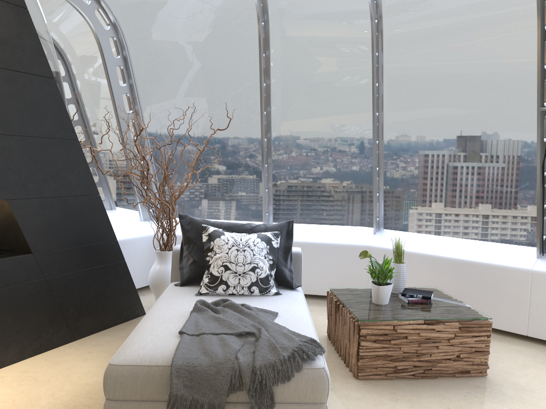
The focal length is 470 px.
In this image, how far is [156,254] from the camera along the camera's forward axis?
4648 mm

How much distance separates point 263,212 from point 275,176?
0.46m

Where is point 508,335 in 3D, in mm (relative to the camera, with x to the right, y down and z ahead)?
(2089, 1159, 4186)

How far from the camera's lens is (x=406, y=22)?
4.49 m

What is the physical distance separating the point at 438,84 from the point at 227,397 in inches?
137

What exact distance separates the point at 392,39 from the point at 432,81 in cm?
59

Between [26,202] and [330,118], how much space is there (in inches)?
122

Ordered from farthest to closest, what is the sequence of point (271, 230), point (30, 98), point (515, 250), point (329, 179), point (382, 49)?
point (329, 179) → point (382, 49) → point (515, 250) → point (271, 230) → point (30, 98)

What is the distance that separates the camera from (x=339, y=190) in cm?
539

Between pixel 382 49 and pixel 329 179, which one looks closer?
pixel 382 49

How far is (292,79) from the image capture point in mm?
5026

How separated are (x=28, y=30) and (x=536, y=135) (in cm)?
410

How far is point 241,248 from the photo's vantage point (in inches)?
144

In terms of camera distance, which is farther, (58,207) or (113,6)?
(113,6)

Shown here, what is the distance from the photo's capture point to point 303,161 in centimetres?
534

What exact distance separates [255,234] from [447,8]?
263cm

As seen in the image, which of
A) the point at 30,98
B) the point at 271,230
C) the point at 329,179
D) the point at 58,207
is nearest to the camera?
the point at 30,98

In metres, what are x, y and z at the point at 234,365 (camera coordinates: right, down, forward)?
(-0.19, 0.80, 2.36)

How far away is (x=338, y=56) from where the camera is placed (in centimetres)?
487

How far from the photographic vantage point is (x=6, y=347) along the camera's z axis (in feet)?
10.7

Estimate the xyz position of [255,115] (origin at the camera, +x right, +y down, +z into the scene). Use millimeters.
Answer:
(-198, -982, 5233)

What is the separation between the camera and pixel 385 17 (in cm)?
457
